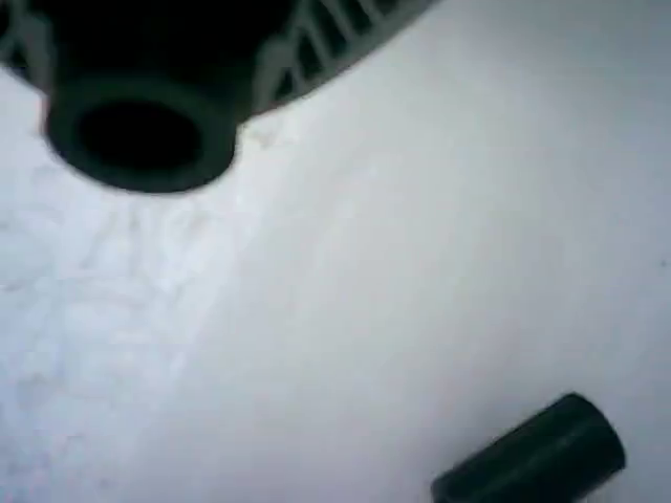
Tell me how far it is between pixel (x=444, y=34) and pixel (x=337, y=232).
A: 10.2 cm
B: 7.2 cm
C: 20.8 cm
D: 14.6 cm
A

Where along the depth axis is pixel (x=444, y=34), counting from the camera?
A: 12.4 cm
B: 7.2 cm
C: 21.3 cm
C

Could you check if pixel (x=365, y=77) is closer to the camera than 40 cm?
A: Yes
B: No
A

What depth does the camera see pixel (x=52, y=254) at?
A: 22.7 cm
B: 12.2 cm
A

